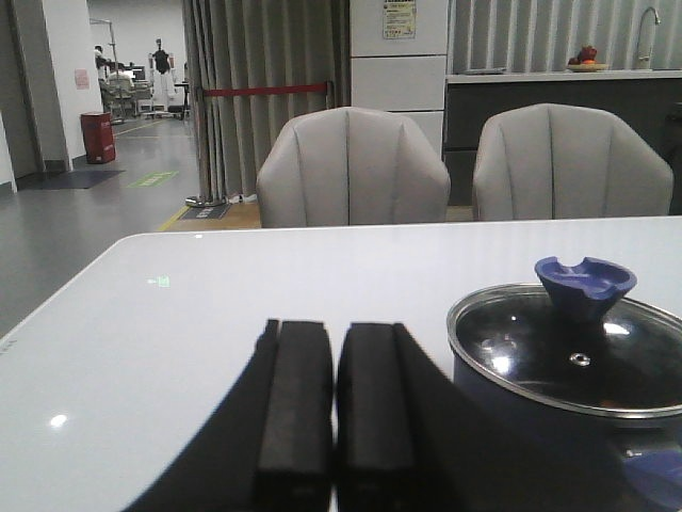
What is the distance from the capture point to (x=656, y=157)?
1.247m

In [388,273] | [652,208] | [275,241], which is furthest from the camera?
[652,208]

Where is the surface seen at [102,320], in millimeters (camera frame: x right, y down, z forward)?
(-271, 100, 597)

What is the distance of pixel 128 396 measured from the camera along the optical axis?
46.0cm

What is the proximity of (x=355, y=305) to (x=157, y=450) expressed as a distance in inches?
11.15

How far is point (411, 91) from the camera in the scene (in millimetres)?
3004

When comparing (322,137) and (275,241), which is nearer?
(275,241)

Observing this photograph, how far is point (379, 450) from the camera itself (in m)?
0.079

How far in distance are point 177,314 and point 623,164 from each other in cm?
113.7

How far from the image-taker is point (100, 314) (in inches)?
24.07

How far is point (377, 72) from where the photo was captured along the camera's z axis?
2990mm

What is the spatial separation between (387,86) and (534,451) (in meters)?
3.073

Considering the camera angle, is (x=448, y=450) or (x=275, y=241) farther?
(x=275, y=241)

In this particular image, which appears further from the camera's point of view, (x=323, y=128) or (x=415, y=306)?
(x=323, y=128)

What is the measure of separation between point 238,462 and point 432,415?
0.029 metres

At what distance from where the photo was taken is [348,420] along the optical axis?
8.5 centimetres

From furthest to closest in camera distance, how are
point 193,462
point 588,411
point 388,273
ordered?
1. point 388,273
2. point 588,411
3. point 193,462

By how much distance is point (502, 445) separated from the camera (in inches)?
2.90

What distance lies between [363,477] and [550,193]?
1393 millimetres

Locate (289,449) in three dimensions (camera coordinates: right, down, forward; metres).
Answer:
(-0.008, 0.031, 0.076)

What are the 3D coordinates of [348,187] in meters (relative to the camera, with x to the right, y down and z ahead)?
(0.019, -0.119, 1.380)

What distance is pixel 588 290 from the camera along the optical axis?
328mm
